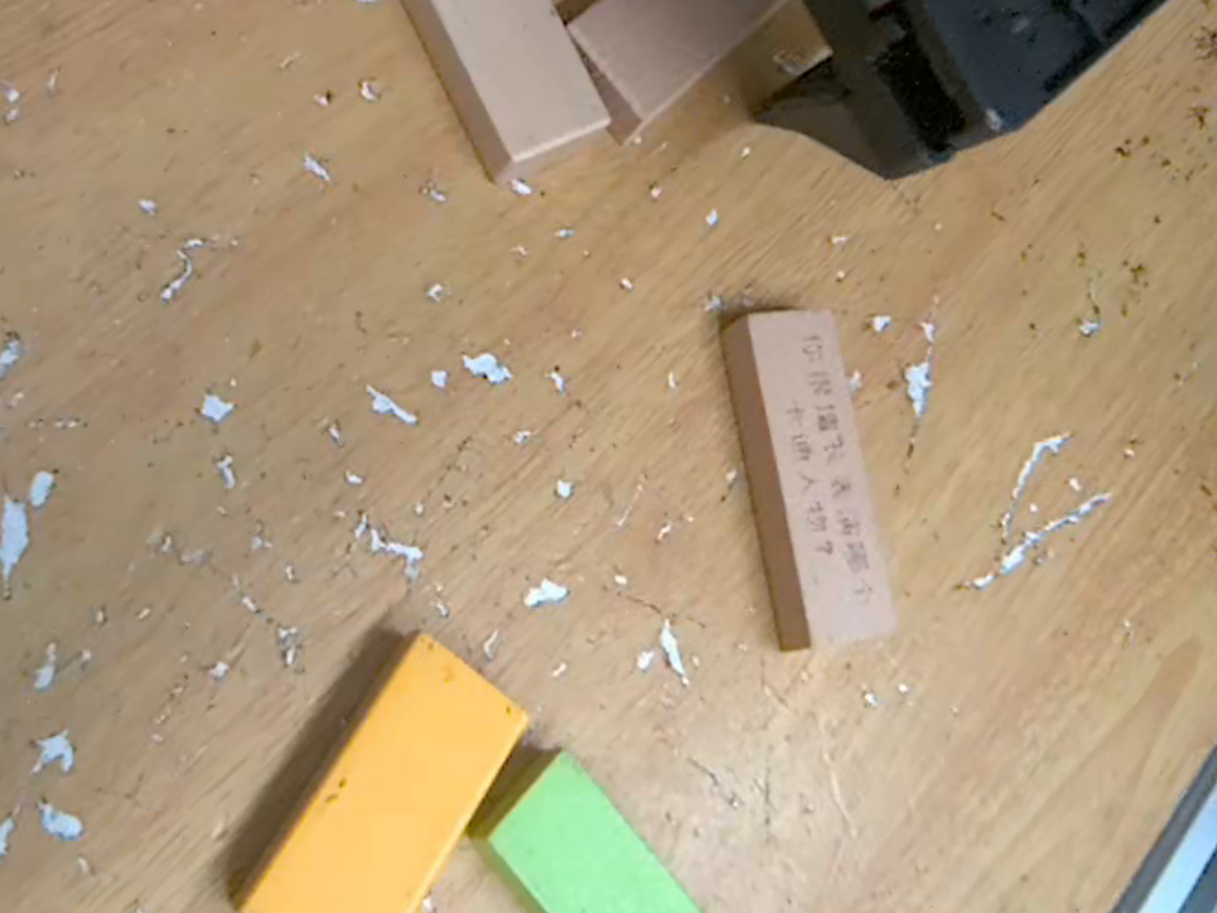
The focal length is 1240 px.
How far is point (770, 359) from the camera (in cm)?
29.6
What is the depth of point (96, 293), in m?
0.26
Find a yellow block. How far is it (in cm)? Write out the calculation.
Location: (345, 878)
Edge pixels: (326, 775), (447, 853)
Size in the image = √((447 - 326)² + (853 - 775)²) = 144 px
Physical size ≈ 2.8 cm
Distance = focal length · physical size / size in the image = 1240 · 2.8 / 144 = 24.1 cm
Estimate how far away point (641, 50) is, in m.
0.30
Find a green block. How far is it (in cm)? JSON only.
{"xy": [566, 849], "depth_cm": 25.3}
